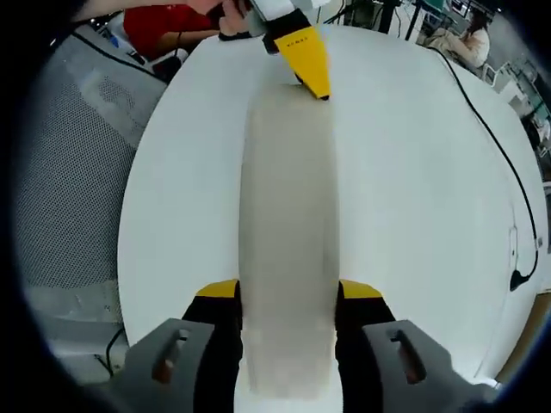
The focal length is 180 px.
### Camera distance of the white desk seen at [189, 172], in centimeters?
About 16.6 centimeters

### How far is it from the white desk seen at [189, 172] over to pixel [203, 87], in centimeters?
About 14.1 centimeters

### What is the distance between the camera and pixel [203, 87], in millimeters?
About 204 millimeters

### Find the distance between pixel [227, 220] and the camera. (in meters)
About 0.149 meters

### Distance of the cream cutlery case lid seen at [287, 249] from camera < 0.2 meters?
Yes

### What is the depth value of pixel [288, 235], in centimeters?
About 10.1 centimeters

